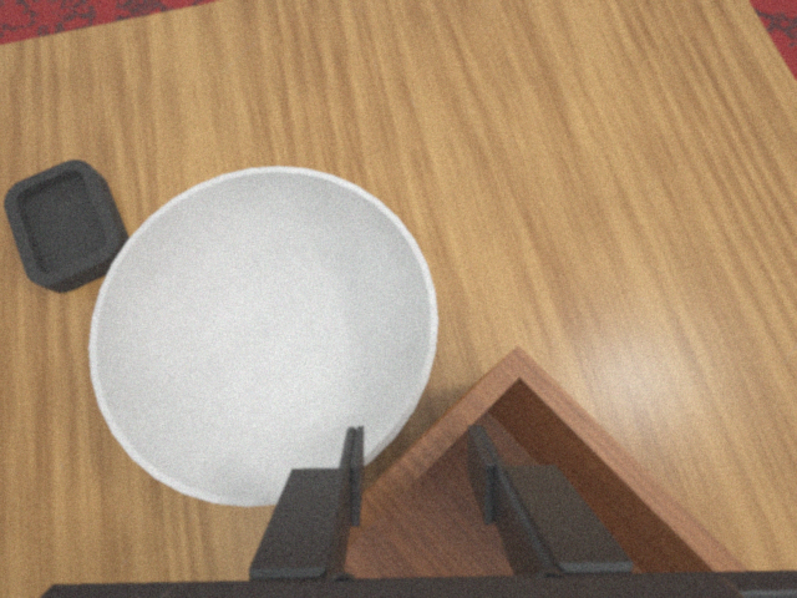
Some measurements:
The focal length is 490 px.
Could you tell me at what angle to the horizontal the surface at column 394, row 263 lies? 67 deg
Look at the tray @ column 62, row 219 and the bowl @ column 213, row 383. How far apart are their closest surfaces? 5.6 centimeters
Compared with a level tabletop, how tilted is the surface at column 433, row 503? 0 deg
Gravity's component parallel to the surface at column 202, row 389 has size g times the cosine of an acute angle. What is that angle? 47 deg
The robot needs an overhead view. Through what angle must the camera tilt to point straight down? 17 deg
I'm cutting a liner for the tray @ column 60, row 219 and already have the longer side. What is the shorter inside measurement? 4.3 centimeters
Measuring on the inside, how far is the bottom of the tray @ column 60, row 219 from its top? 0.8 centimeters
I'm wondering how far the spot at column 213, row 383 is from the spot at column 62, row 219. 15.2 centimeters
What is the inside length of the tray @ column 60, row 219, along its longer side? 6.4 centimeters
